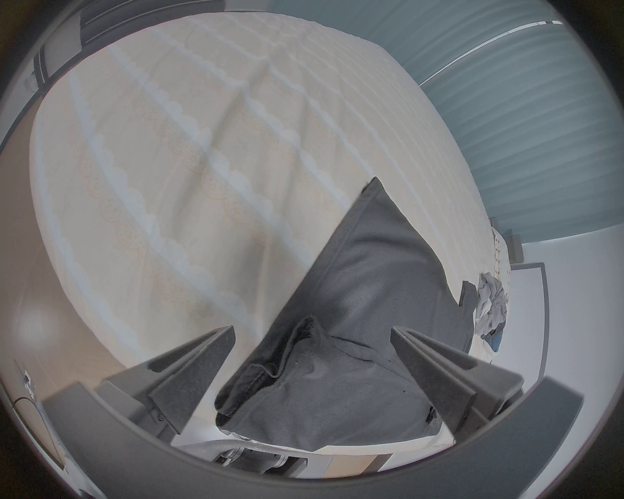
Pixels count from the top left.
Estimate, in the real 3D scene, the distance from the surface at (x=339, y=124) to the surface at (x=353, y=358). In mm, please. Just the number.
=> 296
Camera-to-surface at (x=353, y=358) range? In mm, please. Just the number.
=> 158
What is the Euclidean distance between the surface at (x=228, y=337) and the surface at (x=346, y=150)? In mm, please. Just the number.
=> 235
